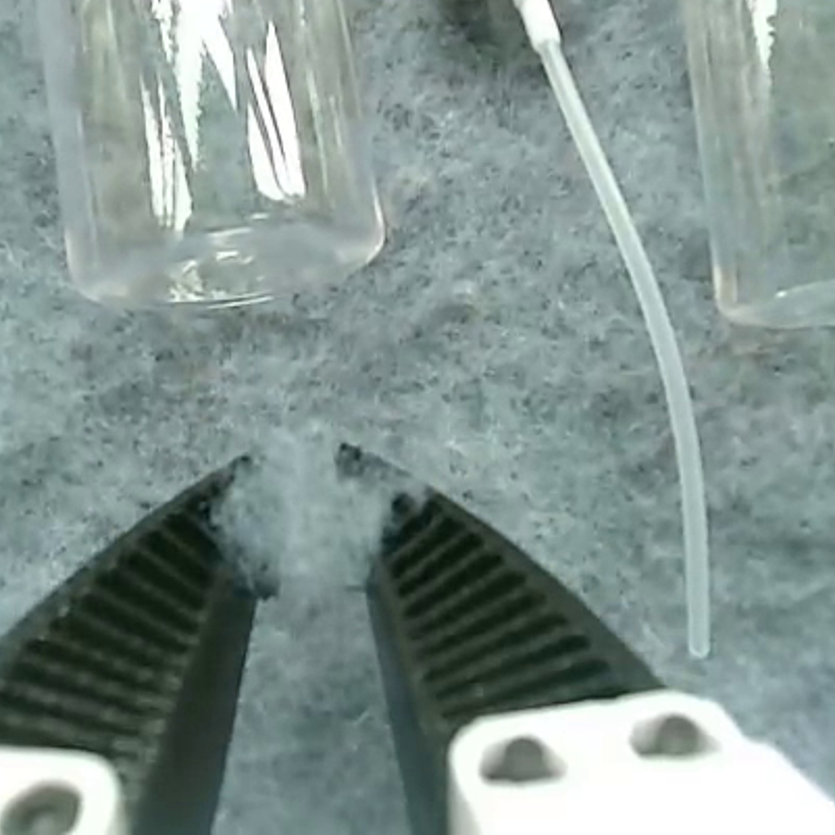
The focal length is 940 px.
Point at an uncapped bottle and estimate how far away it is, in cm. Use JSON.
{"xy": [198, 63], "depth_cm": 12.3}
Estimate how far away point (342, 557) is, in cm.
11.6
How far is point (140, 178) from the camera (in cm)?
12.3
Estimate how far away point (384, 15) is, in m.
0.151
